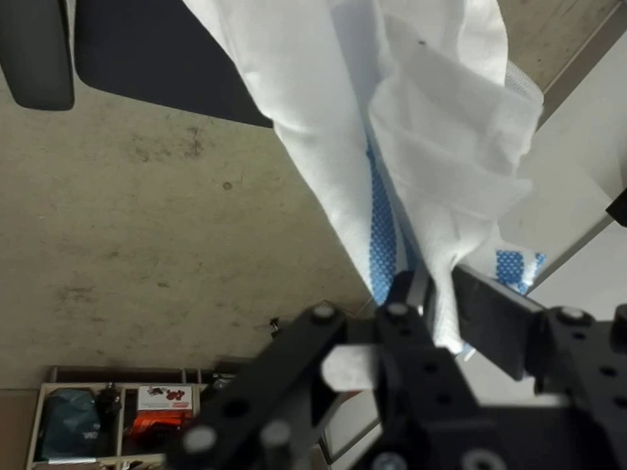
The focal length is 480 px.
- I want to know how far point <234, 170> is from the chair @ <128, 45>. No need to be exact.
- 0.8 metres
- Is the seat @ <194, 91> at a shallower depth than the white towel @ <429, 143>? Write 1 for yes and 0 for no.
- 0
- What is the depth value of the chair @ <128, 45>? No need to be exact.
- 0.9 metres
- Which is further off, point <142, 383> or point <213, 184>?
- Point <142, 383>
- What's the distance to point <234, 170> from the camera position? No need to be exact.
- 1.7 metres
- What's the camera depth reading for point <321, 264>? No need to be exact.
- 2.3 metres
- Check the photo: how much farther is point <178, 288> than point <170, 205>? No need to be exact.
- 0.4 metres
